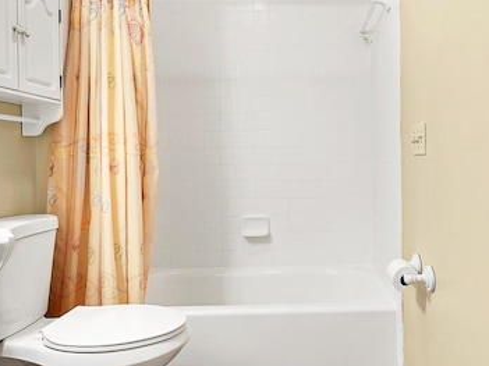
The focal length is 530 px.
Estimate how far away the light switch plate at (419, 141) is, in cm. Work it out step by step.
Endpoints: (418, 123), (418, 156)
Real size ≈ 11.4 cm
Size in pixels = 156 - 123 = 33 px
Distance = focal length * real size / size in pixels = 530 * 11.4 / 33 = 183.1 cm
